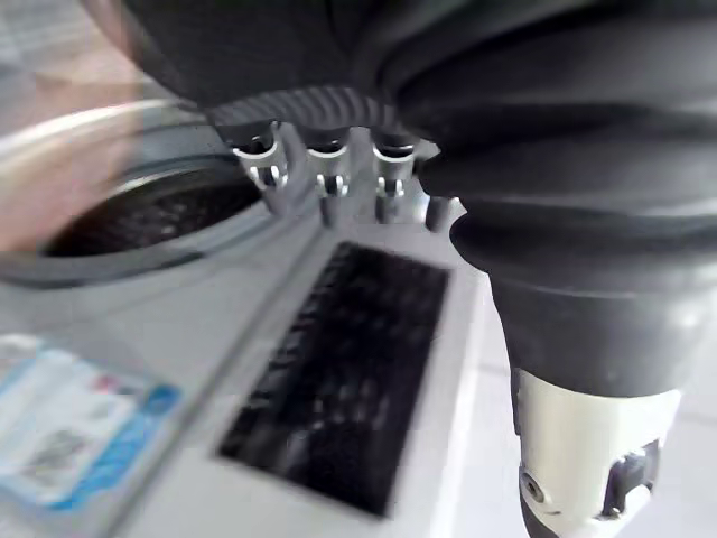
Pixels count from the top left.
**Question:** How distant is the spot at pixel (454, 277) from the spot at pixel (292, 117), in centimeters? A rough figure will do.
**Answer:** 14 centimeters

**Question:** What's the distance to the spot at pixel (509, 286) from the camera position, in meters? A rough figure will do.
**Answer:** 0.06 meters

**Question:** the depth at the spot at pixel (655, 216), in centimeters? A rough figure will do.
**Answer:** 4 centimeters

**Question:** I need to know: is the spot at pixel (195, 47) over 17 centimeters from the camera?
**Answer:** no

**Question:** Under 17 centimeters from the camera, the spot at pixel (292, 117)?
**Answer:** yes

